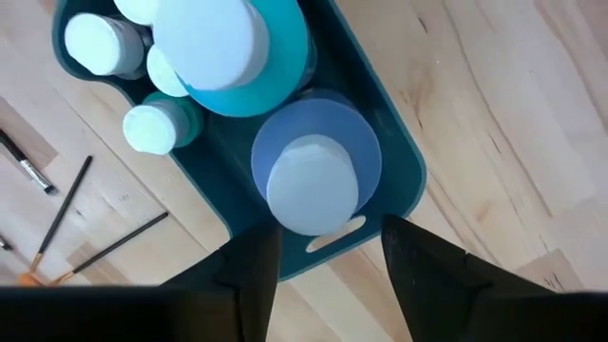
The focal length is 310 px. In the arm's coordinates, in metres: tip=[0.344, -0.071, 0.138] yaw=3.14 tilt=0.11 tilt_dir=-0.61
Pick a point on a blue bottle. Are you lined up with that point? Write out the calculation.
Blue bottle: pixel (313, 180)
Where the gripper would land: (335, 142)
Error right in the image ≈ -0.007 m
Error up in the image ≈ 0.022 m (measured parallel to the ground, though from here the point appears below the landing spot)
Image right, in the arm's axes = (cos(yaw), sin(yaw)) = (cos(3.14), sin(3.14)) = (-1.000, 0.002)
Image up, in the arm's axes = (-sin(yaw), cos(yaw)) = (-0.002, -1.000)
Move = error right * image right + error up * image up = -0.007 * (-1.000, 0.002) + 0.022 * (-0.002, -1.000) = (0.007, -0.022) m
Target = tip + move = (0.344, -0.071) + (0.007, -0.022) = (0.351, -0.093) m
Length of the move = sqrt(0.007^2 + (-0.022)^2) = 0.023 m
Lined up (within 0.02 m)? 0.023 >= 0.02, so no
